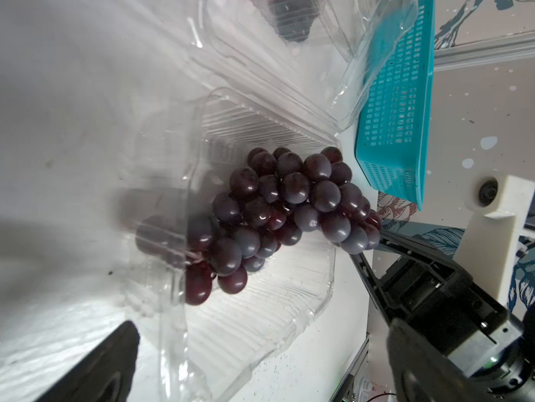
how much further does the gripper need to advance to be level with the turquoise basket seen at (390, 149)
33.9 centimeters
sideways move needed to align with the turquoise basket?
right by 21.3 centimeters
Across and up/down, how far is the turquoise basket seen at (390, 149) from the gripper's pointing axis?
right by 21.3 centimeters; down by 5.4 centimeters
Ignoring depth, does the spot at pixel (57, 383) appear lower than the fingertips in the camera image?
yes
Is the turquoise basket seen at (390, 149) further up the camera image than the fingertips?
yes
